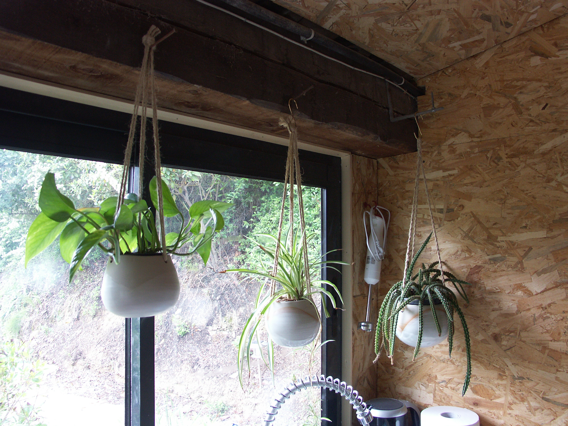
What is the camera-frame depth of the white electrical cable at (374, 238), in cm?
150.0
